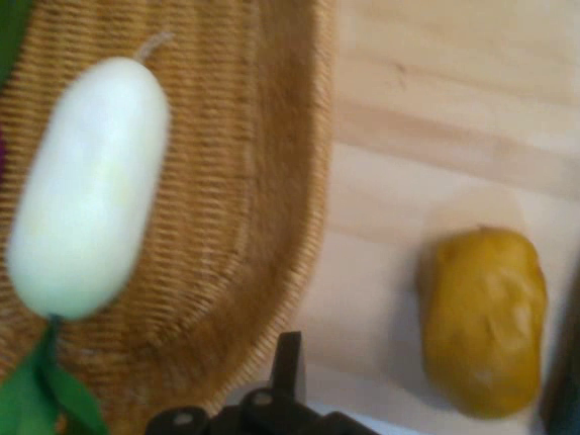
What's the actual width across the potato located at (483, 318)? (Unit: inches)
Probably around 2.2in.
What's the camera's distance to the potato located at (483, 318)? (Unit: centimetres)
I'd estimate 27.4cm.
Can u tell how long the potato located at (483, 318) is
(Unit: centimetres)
8.8cm end to end.
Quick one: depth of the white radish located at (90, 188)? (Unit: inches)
10.8in, roughly.
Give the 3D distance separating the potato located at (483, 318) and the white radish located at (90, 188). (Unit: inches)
Straight line: 7.3in.
